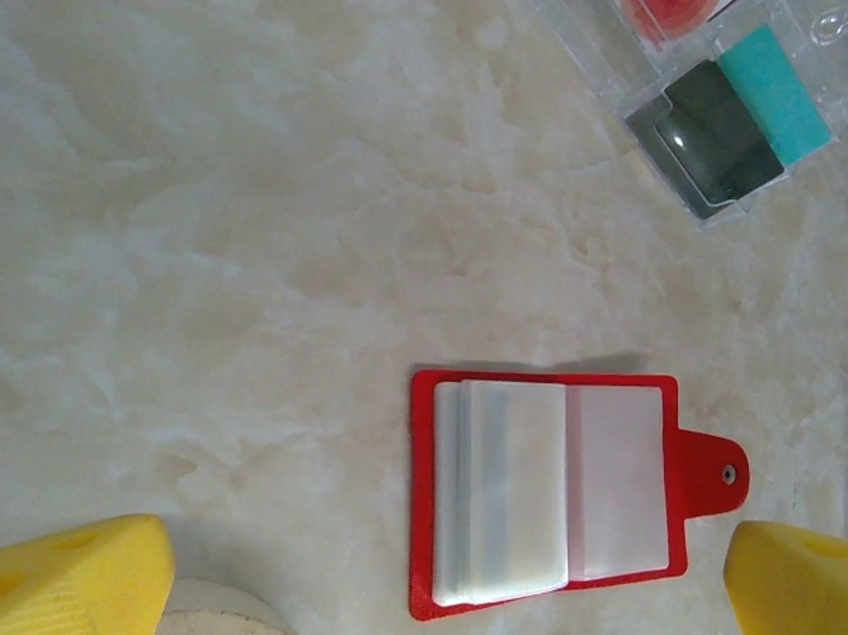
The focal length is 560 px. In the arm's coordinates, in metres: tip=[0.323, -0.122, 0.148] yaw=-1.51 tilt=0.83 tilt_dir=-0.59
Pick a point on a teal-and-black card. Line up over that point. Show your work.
Teal-and-black card: pixel (729, 119)
Going straight down, the gripper lands at: (243, 487)
Gap right in the picture ≈ 0.251 m
Gap up in the picture ≈ 0.208 m
Picture right, in the arm's axes = (cos(yaw), sin(yaw)) = (cos(-1.51), sin(-1.51)) = (0.061, -0.998)
Picture up, in the arm's axes = (-sin(yaw), cos(yaw)) = (0.998, 0.061)
Move = gap right × picture right + gap up × picture up = 0.251 × (0.061, -0.998) + 0.208 × (0.998, 0.061) = (0.223, -0.238) m
Target = tip + move = (0.323, -0.122) + (0.223, -0.238) = (0.546, -0.360) m
Distance to move = √(0.223² + (-0.238)²) = 0.326 m
Lined up before moving (within 0.02 m)? 0.326 ≥ 0.02, so no
